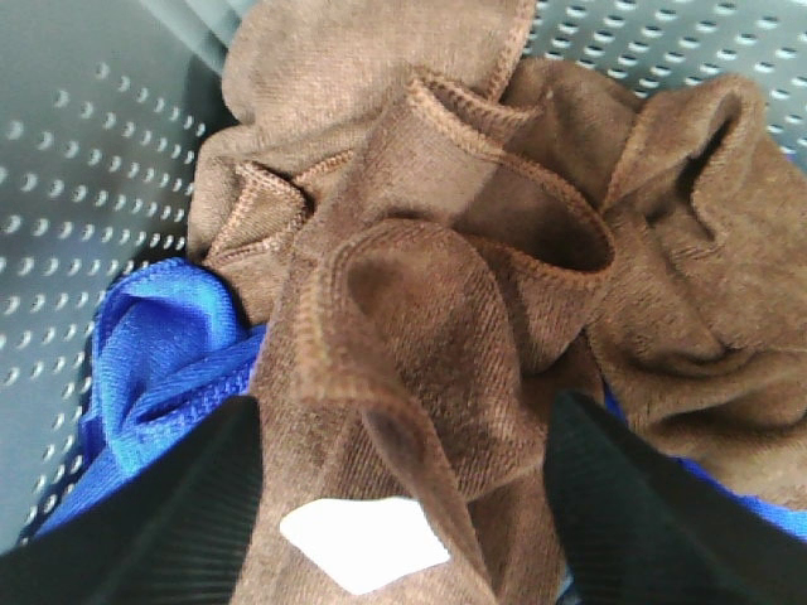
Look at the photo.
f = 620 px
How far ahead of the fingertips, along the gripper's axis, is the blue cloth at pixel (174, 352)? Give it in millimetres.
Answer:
Estimated 78 millimetres.
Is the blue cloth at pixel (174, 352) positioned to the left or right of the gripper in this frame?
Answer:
Left!
